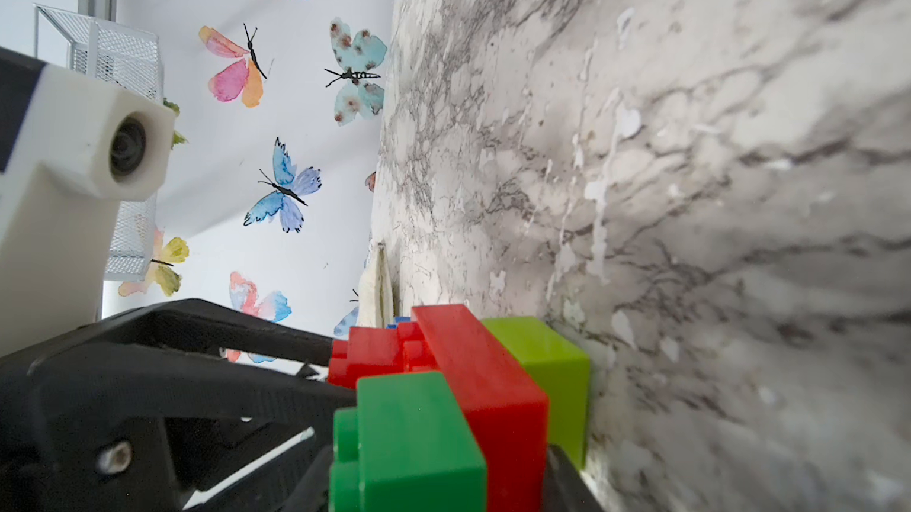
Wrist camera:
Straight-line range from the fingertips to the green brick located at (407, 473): 4.0 cm.
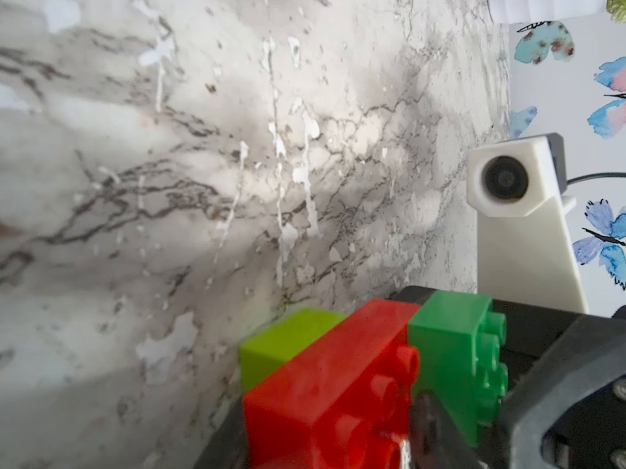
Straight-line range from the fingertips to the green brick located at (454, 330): 4.0 cm.
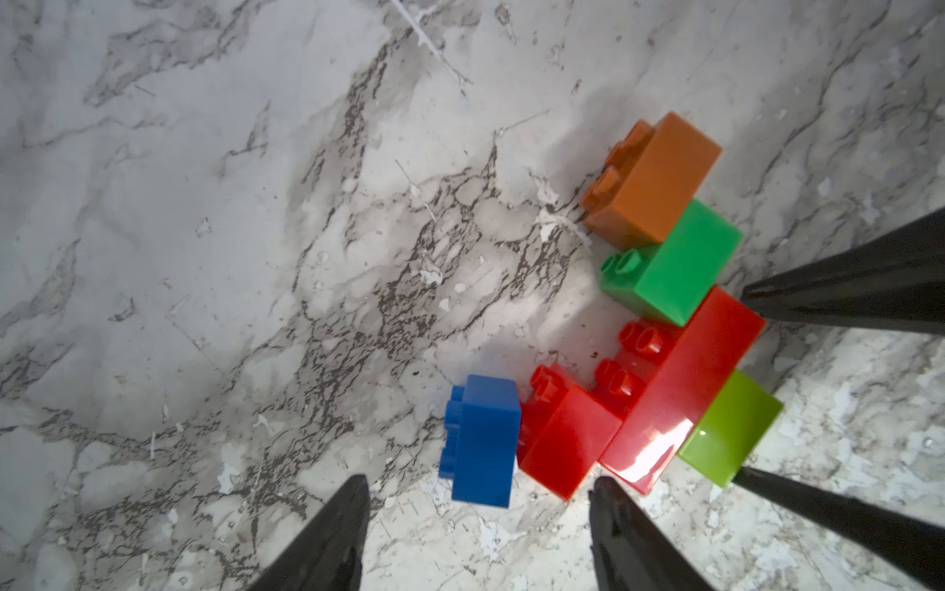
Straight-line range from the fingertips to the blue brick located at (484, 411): 2.0 cm.
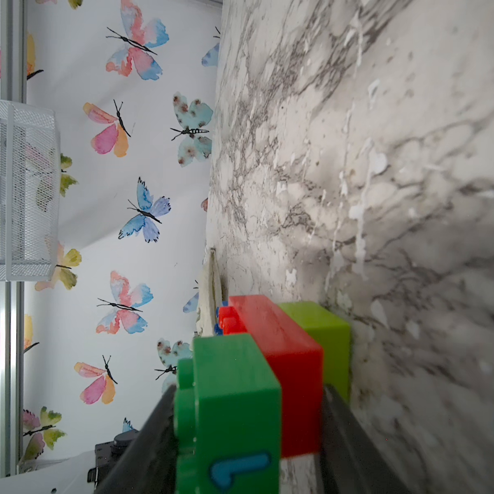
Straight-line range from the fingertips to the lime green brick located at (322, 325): 3.7 cm.
